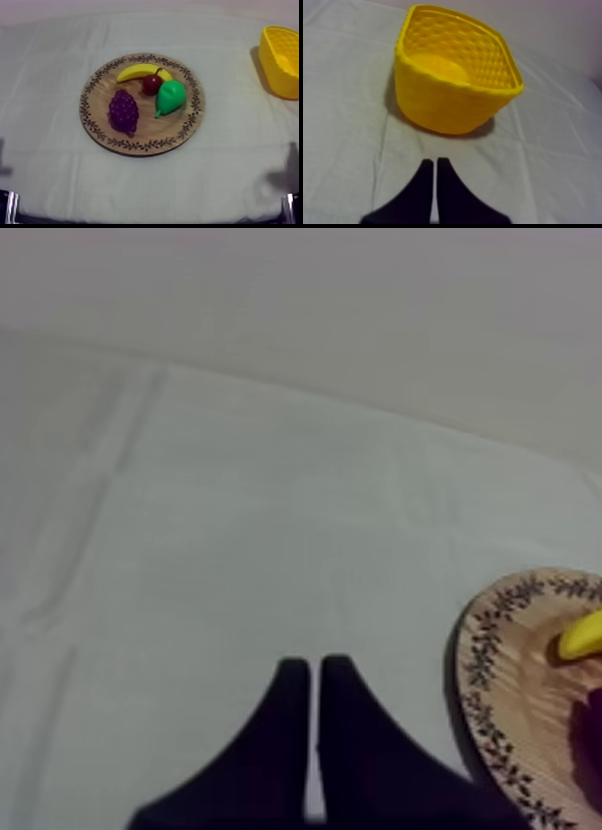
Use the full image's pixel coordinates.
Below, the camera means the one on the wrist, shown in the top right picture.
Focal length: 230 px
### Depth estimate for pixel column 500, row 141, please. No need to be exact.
About 14 inches

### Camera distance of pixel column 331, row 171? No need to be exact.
About 9 inches

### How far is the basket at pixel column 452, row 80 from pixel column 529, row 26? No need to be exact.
About 19 inches

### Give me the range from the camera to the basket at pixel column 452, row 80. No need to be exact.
About 9 inches

